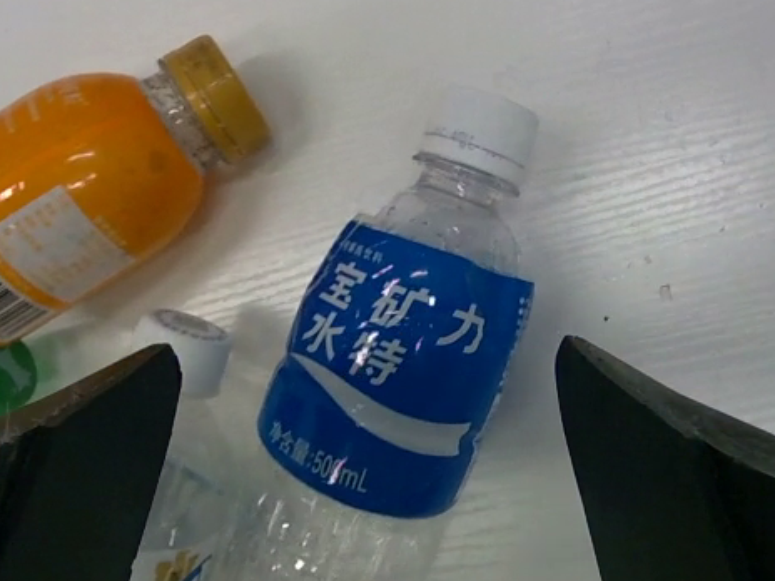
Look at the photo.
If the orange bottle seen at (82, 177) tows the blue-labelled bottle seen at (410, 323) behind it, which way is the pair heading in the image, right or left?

Left.

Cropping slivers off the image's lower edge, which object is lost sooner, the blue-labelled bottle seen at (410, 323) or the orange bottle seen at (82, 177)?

The blue-labelled bottle.

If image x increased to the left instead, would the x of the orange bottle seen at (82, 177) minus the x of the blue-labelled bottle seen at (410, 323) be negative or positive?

Positive.

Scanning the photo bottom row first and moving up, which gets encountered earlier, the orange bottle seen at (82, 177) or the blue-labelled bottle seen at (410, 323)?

The blue-labelled bottle.

